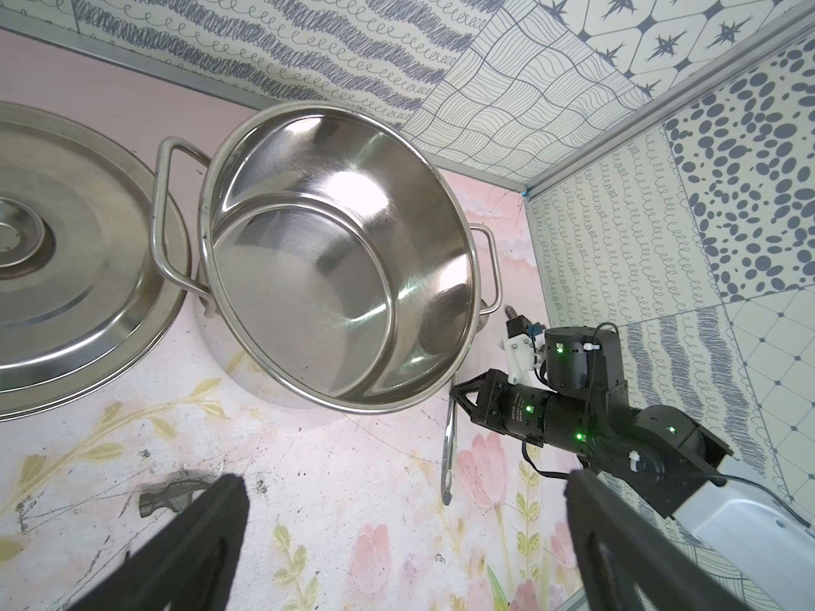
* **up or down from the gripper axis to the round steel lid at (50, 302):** down
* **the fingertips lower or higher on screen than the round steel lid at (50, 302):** lower
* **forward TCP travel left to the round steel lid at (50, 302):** 19.5 centimeters
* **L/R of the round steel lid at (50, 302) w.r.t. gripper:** left
